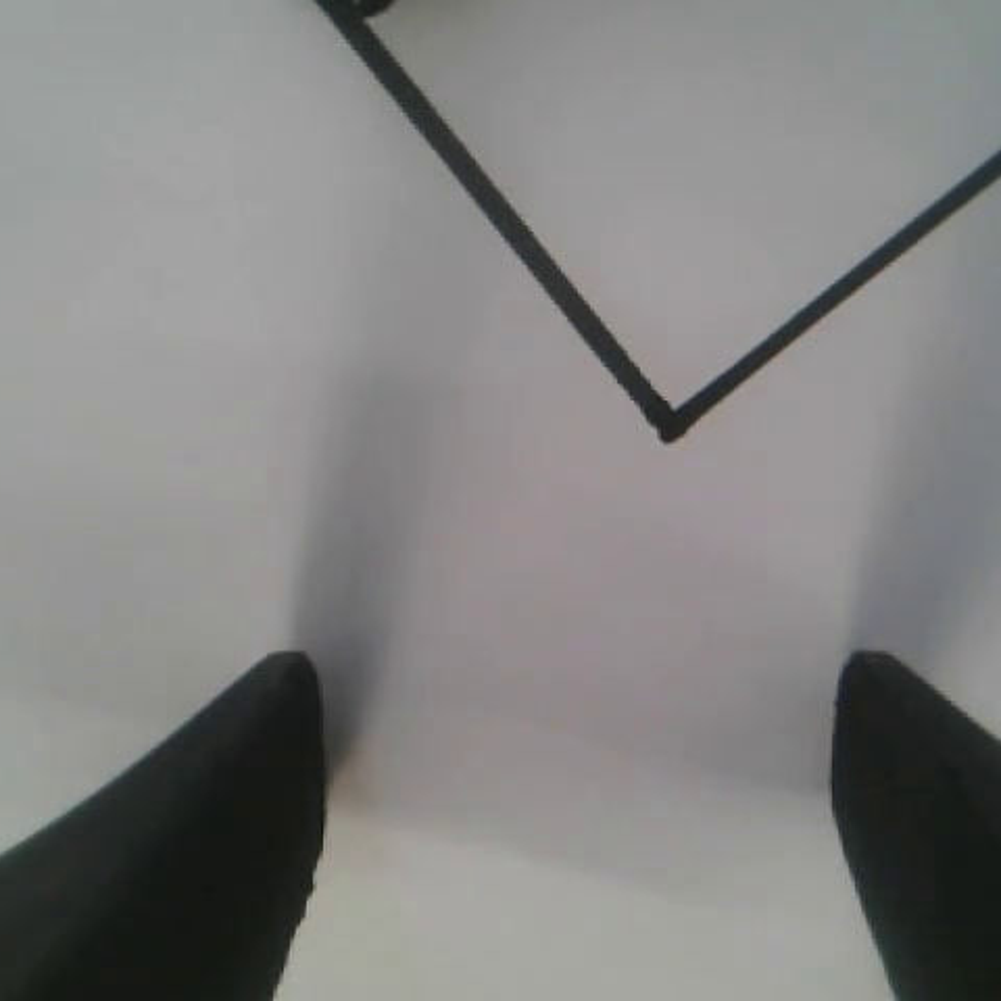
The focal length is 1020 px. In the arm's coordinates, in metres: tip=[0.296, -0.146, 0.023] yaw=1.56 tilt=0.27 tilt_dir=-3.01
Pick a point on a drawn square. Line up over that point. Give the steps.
Drawn square: at (737, 169)
Going straight down, the gripper lands at: (580, 695)
Error right in the image ≈ 0.019 m
Error up in the image ≈ 0.066 m
Image right, in the arm's axes = (cos(yaw), sin(yaw)) = (cos(1.56), sin(1.56)) = (0.011, 1.000)
Image up, in the arm's axes = (-sin(yaw), cos(yaw)) = (-1.000, 0.011)
Move = error right × image right + error up × image up = 0.019 × (0.011, 1.000) + 0.066 × (-1.000, 0.011) = (-0.066, 0.020) m
New position = tip + move = (0.296, -0.146) + (-0.066, 0.020) = (0.230, -0.126) m
Length of the move = √((-0.066)² + 0.020²) = 0.069 m
Lined up before moving (within 0.02 m)? 0.069 ≥ 0.02, so no
